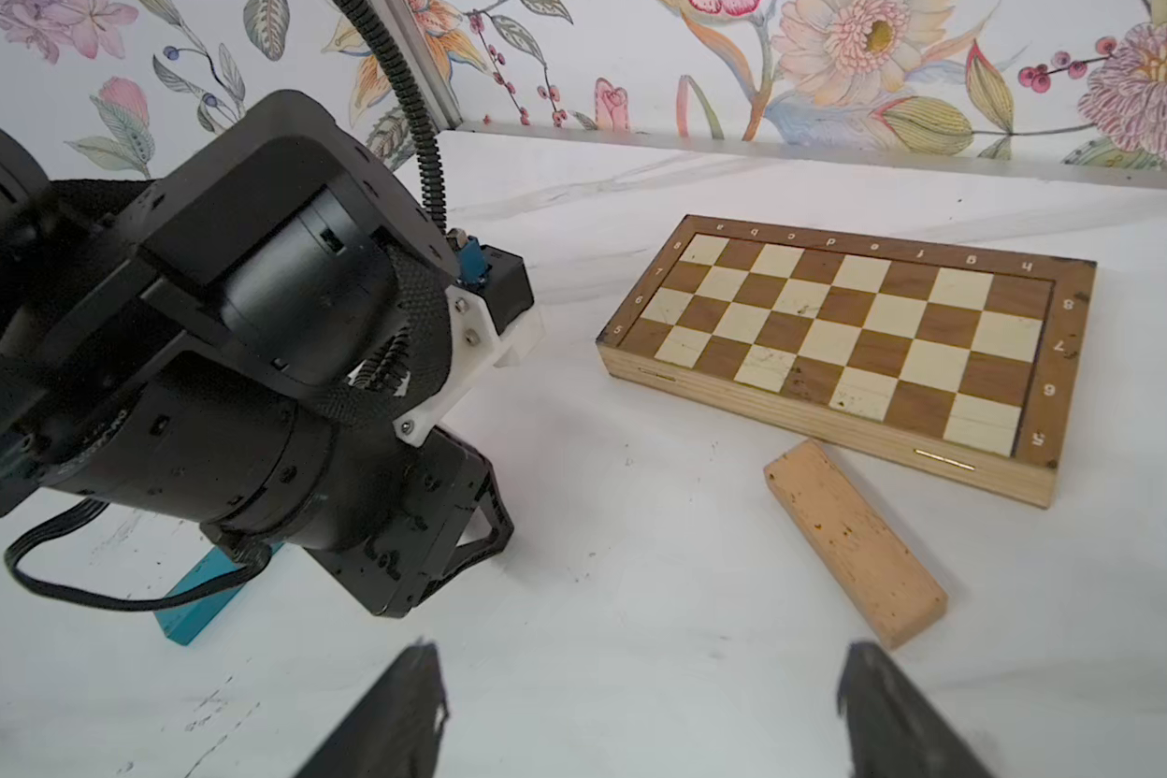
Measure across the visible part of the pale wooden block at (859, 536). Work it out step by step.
Actual size ≈ 3.1 cm
Edges: (824, 562), (883, 520)
Size in pixels = √((883 - 824)² + (562 - 520)²) = 72 px
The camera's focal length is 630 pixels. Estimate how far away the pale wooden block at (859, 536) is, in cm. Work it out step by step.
Depth = focal length · actual size / size in pixels = 630 · 3.1 / 72 = 27.1 cm
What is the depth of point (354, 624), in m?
0.34
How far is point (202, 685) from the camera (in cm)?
34.1
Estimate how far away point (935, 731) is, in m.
0.08
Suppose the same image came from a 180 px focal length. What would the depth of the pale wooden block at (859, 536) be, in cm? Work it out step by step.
Depth = focal length · actual size / size in pixels = 180 · 3.1 / 72 = 7.8 cm
